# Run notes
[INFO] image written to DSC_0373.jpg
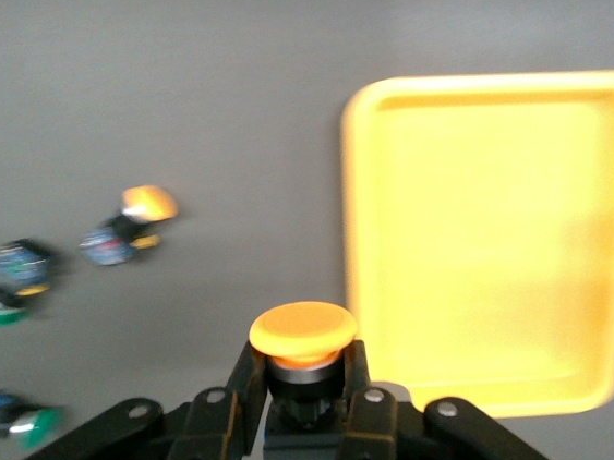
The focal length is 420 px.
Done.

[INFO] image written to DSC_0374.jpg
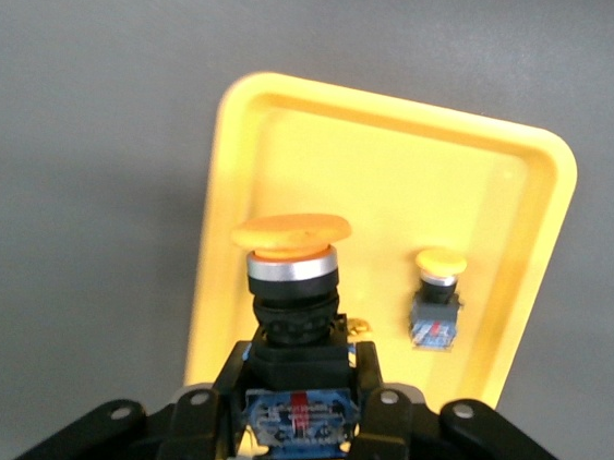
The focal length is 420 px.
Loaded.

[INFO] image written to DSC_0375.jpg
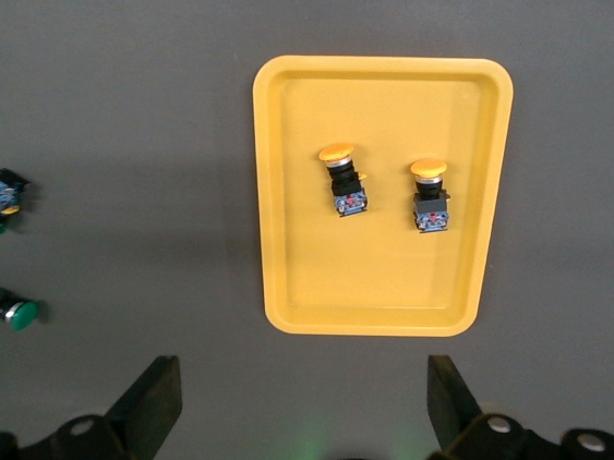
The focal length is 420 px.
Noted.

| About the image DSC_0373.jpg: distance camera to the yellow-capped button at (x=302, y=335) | 144 mm. |
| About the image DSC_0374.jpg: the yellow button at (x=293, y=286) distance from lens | 132 mm. |
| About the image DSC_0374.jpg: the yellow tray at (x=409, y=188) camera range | 338 mm. |
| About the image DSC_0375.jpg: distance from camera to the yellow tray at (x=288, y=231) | 521 mm. |
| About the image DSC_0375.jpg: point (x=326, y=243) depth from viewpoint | 525 mm. |
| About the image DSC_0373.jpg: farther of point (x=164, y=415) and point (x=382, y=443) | Point (x=164, y=415). |
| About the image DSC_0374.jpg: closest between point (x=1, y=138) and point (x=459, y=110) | Point (x=459, y=110). |
